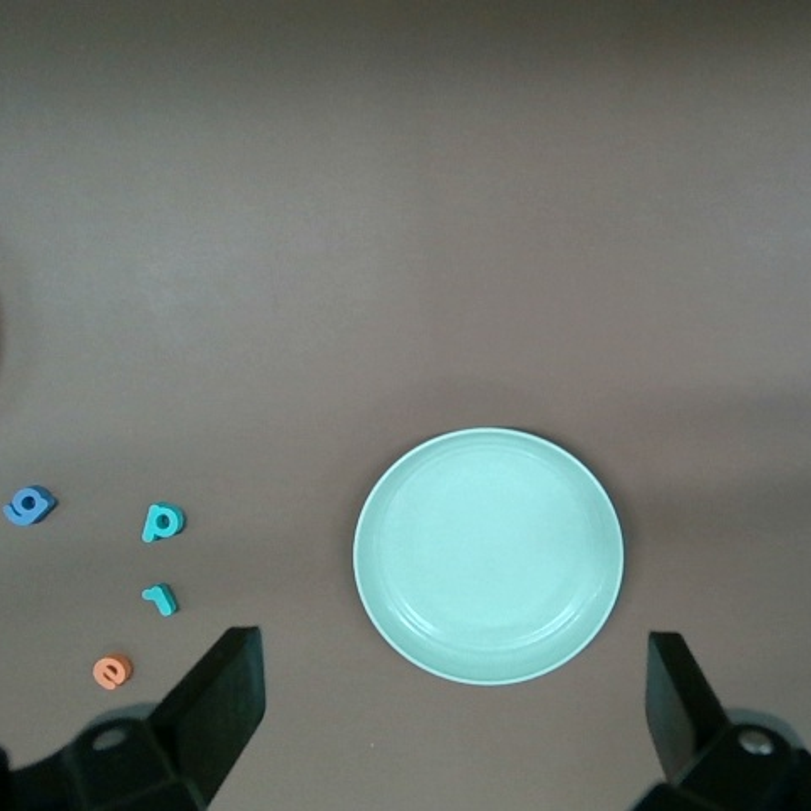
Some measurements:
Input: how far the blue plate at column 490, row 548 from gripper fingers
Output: My estimate: 34.1 centimeters.
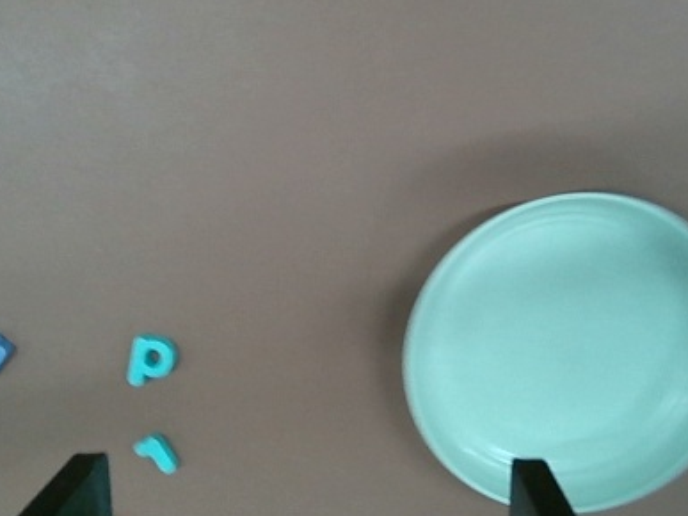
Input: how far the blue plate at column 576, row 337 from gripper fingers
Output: My estimate: 29.3 centimeters.
